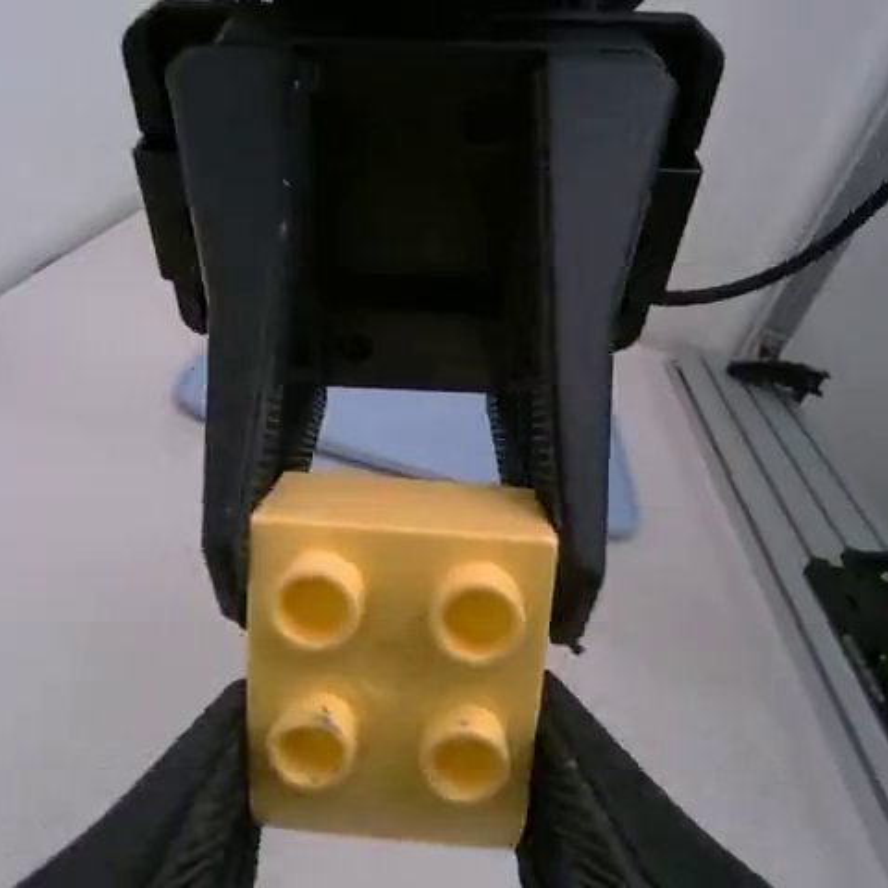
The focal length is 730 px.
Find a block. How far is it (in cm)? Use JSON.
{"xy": [402, 591], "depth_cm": 7.5}
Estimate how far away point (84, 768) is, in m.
0.317
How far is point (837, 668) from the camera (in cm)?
47.7
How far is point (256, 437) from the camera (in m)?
0.080
